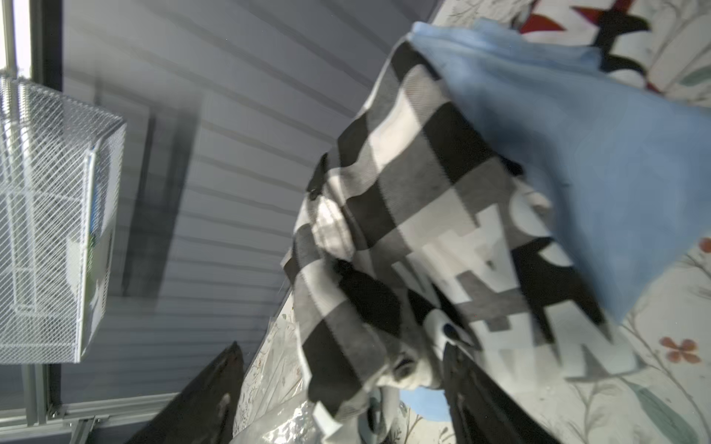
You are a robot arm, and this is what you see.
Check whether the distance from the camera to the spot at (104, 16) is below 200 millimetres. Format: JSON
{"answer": false}
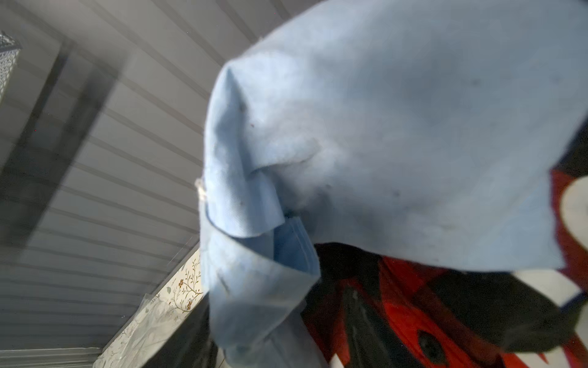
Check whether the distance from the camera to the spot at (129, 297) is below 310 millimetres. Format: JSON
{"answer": false}
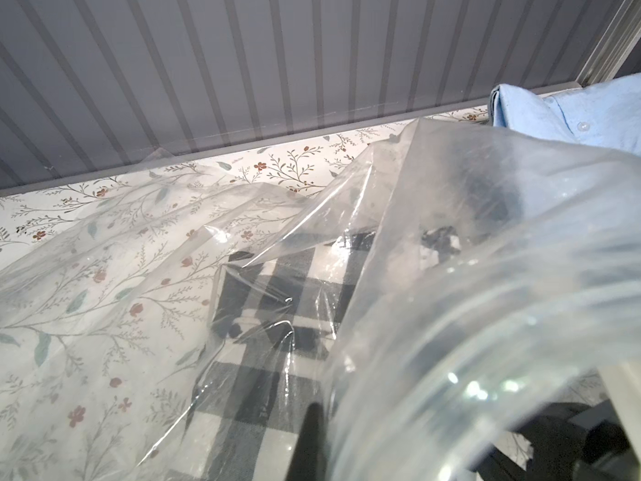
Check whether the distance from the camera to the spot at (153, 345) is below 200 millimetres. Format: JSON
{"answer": false}
